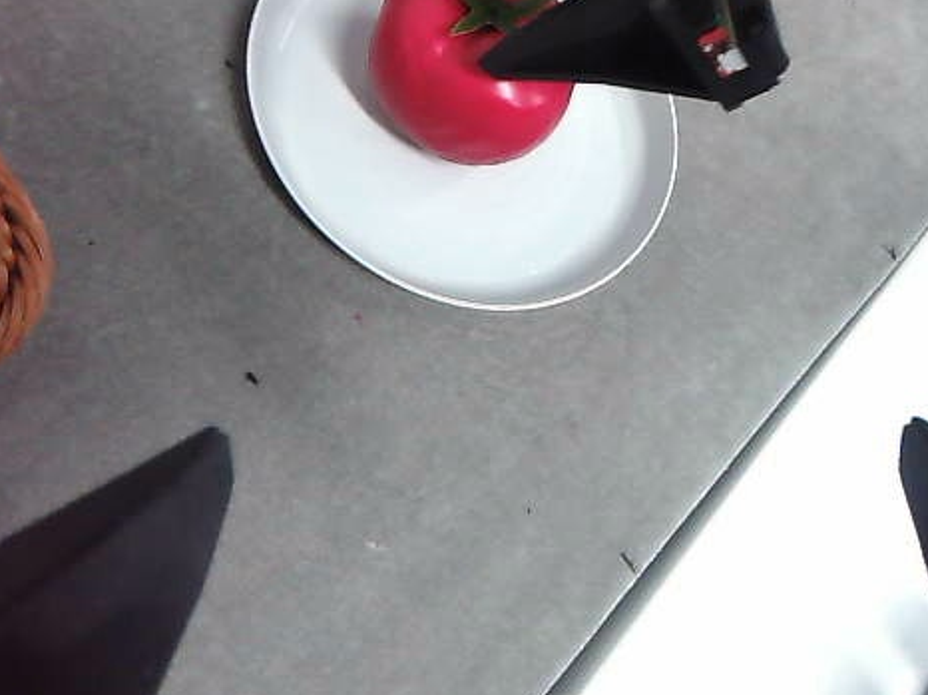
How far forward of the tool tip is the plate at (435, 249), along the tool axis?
Still 23.0cm.
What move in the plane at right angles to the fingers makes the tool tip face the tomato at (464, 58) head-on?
That's 3.9cm to the left and 1.5cm up.
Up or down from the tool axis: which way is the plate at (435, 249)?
It's down.
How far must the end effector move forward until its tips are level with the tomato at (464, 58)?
Approx. 22.4cm.
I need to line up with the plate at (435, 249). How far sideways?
Around 5.4cm to the left.
